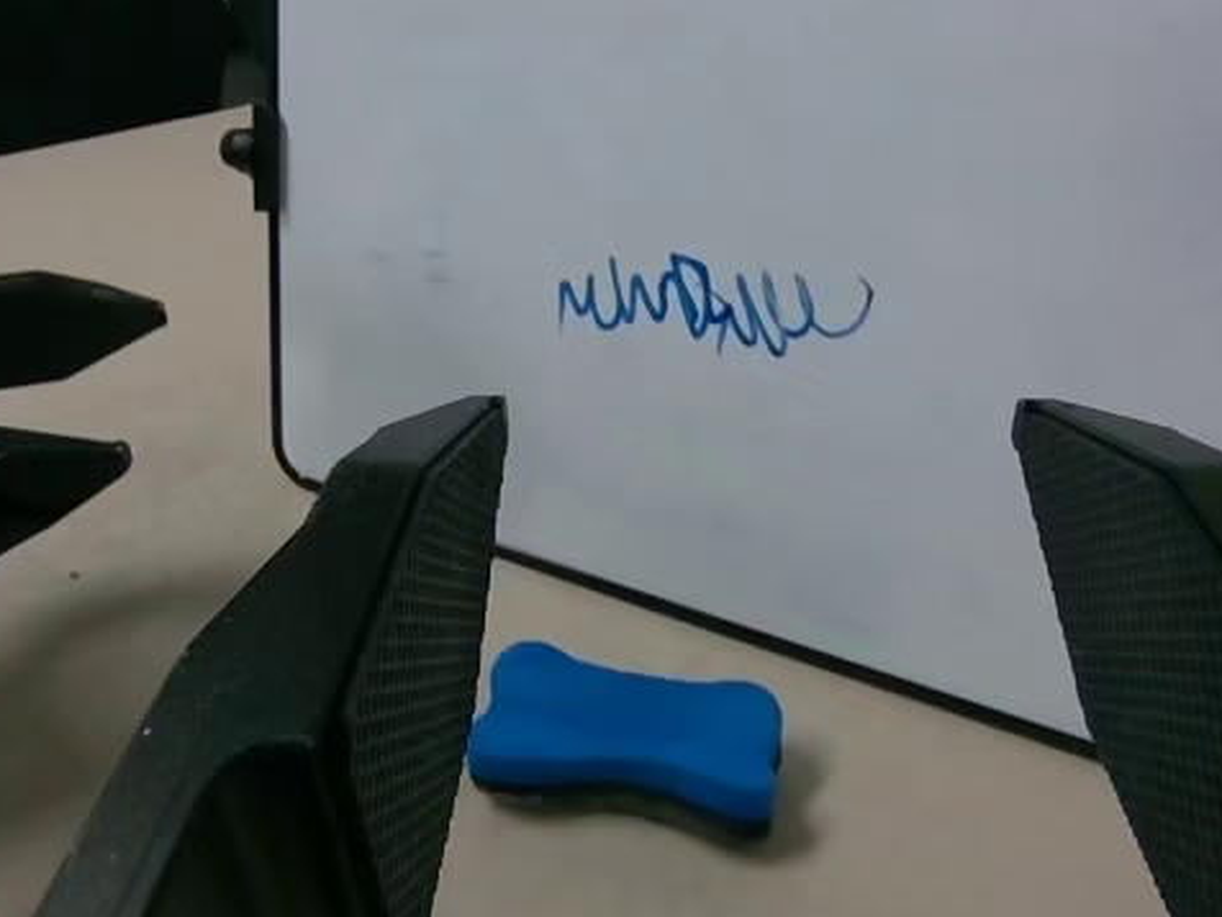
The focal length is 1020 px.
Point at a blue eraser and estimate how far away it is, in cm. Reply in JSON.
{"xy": [571, 728], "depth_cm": 21.8}
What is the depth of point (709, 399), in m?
0.249
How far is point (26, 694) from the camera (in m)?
0.236
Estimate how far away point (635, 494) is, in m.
0.265
